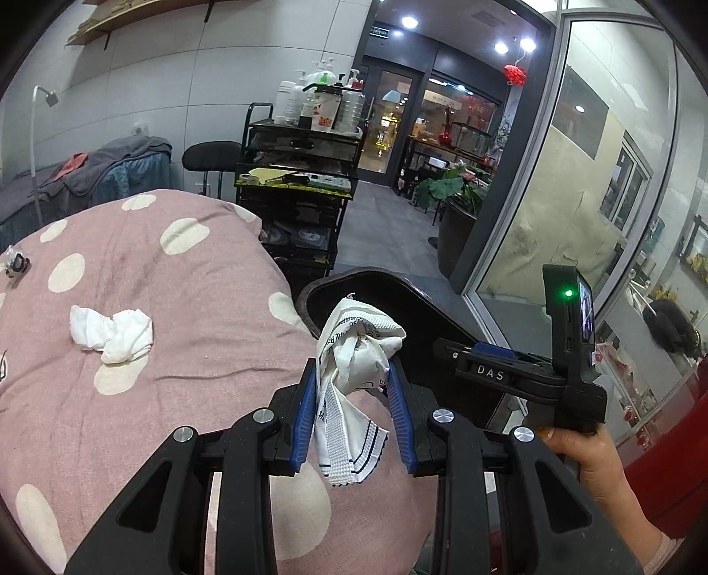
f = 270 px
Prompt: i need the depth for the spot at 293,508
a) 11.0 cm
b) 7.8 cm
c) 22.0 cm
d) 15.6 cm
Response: a

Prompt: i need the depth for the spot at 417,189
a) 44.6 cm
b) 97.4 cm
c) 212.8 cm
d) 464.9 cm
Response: c

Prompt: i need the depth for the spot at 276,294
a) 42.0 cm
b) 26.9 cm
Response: b

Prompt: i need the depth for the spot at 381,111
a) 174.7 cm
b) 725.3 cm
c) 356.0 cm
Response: c

